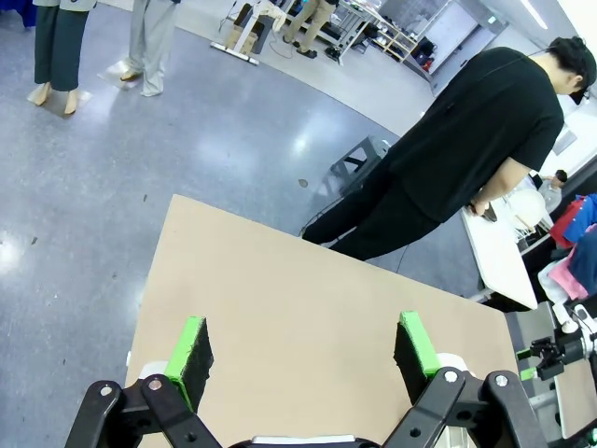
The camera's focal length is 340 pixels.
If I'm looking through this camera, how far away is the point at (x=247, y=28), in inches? About 99.3 inches.
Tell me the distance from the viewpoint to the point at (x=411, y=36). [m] 5.398 metres or so.
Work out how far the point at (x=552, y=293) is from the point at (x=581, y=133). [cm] I get 429.6 centimetres.
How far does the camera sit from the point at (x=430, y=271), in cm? Roughly 246.0 centimetres.
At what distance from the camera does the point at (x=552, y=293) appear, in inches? It's about 67.1 inches away.
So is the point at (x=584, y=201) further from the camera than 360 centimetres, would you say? No
